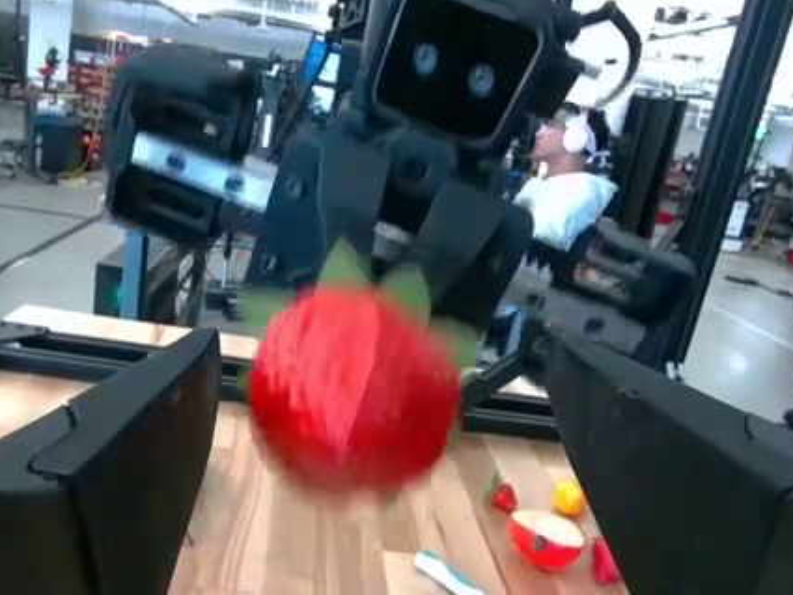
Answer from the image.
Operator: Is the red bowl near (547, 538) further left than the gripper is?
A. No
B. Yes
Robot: A
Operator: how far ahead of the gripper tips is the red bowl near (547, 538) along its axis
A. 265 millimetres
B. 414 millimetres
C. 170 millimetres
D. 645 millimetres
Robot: A
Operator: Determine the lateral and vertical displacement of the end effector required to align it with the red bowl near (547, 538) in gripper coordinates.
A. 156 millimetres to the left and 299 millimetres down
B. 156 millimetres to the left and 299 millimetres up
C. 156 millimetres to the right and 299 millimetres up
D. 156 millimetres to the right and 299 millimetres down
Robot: D
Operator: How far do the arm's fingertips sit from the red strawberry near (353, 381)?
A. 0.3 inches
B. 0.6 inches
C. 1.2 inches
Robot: C
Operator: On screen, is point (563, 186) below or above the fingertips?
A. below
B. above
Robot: B
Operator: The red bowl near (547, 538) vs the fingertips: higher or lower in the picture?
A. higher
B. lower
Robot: B
